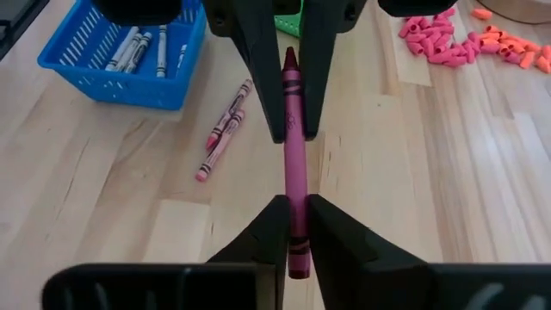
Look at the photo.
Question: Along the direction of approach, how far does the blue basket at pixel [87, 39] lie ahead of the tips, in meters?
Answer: 0.19 m from the fingertips.

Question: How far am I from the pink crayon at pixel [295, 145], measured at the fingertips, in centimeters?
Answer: 2 cm away.

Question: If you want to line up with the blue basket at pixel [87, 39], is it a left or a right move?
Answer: Left for the blue basket at pixel [87, 39].

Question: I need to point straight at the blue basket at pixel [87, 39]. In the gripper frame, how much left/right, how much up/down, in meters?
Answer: It's 0.19 m to the left and 0.07 m up.

